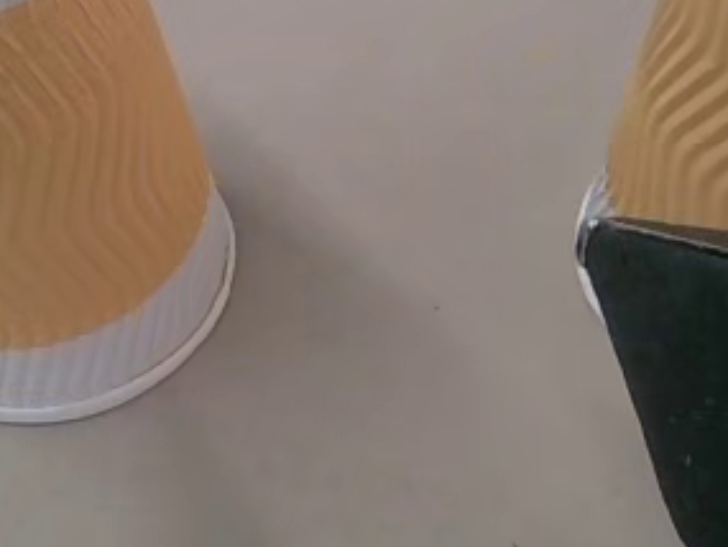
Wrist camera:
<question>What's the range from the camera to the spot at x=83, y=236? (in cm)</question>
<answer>15.7 cm</answer>
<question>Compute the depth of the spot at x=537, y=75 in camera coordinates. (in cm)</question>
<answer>22.7 cm</answer>
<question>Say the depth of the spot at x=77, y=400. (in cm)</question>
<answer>17.6 cm</answer>
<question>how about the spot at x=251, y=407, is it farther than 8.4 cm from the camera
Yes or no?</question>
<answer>yes</answer>
